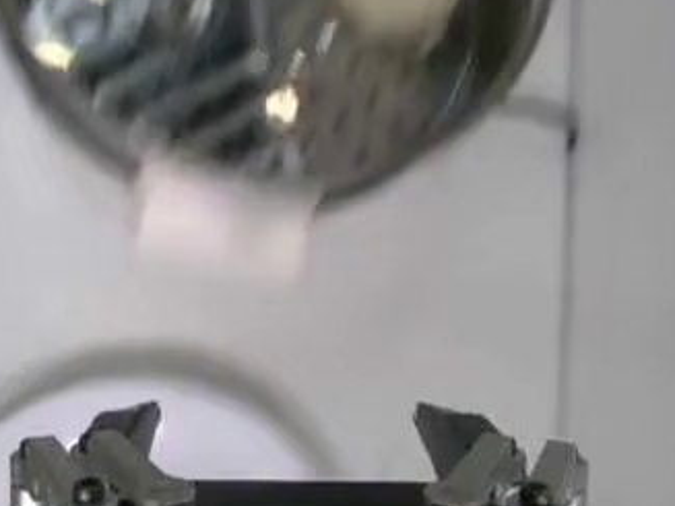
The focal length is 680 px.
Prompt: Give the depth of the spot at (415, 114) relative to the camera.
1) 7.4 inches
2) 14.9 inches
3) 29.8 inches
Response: 2

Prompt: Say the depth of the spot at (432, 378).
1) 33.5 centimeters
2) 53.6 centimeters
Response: 2

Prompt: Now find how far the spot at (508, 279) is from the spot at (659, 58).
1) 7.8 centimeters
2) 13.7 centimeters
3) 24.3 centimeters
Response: 3

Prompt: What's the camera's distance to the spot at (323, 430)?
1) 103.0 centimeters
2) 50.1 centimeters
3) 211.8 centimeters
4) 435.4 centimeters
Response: 2

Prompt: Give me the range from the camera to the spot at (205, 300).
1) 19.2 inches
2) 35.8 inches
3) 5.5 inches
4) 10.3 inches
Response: 1

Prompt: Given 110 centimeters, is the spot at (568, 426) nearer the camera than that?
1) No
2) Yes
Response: 2

